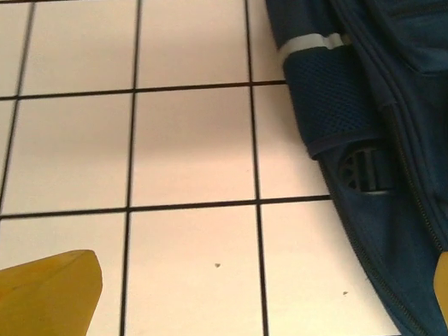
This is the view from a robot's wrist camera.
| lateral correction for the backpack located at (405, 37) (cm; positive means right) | 8.4 |
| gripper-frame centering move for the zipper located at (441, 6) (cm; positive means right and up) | [10.9, 5.7] |
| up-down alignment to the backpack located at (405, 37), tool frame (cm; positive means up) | 4.1 |
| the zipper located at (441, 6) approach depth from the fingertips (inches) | 6.2 |
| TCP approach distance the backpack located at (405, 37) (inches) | 5.6 |
